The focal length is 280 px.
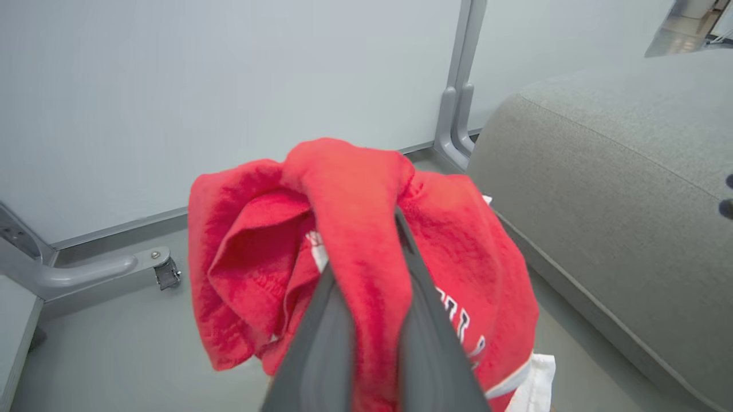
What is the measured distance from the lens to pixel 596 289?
0.418 m

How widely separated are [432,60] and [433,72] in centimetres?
3.0

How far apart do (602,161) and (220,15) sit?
0.616 meters

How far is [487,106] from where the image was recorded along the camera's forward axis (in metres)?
0.859

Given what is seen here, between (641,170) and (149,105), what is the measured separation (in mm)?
748

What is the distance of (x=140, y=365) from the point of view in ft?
1.463

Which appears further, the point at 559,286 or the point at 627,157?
the point at 559,286

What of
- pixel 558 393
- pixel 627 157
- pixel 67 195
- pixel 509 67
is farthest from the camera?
pixel 509 67

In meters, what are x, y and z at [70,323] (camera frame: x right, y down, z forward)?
(-0.562, 0.241, 0.489)

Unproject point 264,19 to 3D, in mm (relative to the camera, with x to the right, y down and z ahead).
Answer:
(-176, -302, 467)

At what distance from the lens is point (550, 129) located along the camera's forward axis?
438 mm

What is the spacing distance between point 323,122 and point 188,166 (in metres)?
0.296

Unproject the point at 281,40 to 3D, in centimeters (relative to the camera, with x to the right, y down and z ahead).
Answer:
(-15.6, -28.2, 49.9)

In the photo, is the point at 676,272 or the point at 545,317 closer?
the point at 676,272

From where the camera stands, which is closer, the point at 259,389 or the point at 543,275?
the point at 259,389

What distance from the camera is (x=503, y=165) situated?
1.689 feet

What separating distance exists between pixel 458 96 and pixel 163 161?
0.722 meters

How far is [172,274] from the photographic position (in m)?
0.524

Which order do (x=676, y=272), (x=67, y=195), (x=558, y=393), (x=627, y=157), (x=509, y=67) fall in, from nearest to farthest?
(x=676, y=272), (x=627, y=157), (x=558, y=393), (x=67, y=195), (x=509, y=67)

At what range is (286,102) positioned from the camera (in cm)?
57.2

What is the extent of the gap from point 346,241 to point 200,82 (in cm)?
53.8

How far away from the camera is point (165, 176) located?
0.551 meters

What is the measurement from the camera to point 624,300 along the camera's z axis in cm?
38.3
